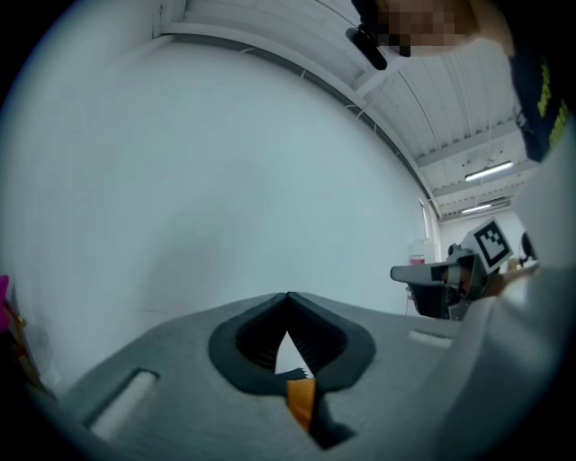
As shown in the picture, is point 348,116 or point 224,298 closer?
point 224,298

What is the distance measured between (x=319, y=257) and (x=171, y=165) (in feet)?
2.332

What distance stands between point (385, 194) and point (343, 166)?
24.16 inches

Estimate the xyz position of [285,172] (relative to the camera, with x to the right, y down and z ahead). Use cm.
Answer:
(-1.4, -25.8, 59.8)

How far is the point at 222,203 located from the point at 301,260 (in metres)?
0.380

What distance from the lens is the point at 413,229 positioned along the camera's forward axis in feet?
4.687

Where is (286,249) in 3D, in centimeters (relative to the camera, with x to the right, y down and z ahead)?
(-0.8, 8.6, 54.0)

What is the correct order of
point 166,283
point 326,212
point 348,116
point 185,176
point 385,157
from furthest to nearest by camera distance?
1. point 385,157
2. point 348,116
3. point 326,212
4. point 185,176
5. point 166,283

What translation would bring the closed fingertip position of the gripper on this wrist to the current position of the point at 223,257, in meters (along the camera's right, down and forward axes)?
(-0.227, 0.046, 0.317)

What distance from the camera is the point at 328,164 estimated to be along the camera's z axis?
75.7cm

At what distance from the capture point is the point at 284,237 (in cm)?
54.5

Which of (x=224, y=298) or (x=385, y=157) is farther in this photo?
(x=385, y=157)

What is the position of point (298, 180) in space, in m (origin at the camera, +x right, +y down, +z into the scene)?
(0.046, -0.228, 0.625)

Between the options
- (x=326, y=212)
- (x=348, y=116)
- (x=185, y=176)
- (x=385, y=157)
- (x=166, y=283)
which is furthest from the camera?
(x=385, y=157)

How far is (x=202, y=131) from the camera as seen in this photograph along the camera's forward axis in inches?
17.31

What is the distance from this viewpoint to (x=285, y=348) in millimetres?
456

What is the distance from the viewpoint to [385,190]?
1112 mm

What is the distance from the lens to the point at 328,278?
61.5 centimetres

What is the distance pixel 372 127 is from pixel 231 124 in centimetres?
177.1

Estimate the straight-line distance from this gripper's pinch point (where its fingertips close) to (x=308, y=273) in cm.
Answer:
48.4

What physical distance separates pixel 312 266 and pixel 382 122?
1853mm

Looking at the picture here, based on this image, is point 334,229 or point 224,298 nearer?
point 224,298

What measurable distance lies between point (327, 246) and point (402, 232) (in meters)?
1.148

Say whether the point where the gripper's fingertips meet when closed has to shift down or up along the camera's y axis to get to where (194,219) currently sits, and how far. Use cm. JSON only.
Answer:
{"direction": "up", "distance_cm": 8.4}

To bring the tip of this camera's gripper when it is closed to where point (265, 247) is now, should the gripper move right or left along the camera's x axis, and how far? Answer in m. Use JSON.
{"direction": "left", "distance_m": 0.093}

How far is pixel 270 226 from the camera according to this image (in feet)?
1.719

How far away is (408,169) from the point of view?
1921 millimetres
